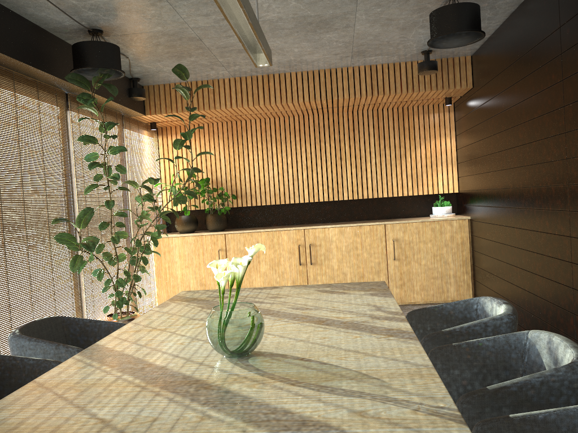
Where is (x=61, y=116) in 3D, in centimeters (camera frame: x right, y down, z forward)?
(-249, -109, 550)

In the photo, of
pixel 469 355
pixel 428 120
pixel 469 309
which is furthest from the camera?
pixel 428 120

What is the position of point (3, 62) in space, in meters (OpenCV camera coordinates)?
(-2.53, -1.36, 4.42)

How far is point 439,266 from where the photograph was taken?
24.5 ft

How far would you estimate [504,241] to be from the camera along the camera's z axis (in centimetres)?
595

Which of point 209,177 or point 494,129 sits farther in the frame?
point 209,177

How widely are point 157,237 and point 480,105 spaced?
178 inches

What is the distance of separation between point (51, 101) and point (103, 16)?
4.03 ft

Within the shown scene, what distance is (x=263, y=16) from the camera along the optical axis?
4.89 meters

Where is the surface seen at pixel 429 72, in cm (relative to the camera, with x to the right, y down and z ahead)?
(181, -186, 647)

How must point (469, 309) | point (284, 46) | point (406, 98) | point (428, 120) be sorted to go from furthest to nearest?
point (428, 120), point (406, 98), point (284, 46), point (469, 309)

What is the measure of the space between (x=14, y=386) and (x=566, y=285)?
14.0ft

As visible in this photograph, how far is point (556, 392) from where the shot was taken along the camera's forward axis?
206cm

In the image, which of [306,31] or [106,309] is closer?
[306,31]

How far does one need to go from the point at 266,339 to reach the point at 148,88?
5.56m

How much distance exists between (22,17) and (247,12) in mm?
2529

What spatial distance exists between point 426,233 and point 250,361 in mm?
5592

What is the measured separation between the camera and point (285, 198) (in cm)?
848

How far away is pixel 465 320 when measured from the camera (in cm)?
351

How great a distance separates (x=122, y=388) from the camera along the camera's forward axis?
2.12 metres

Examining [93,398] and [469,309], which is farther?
[469,309]

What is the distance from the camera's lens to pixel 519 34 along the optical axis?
508 cm

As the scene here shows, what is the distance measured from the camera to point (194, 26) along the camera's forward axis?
5.04m
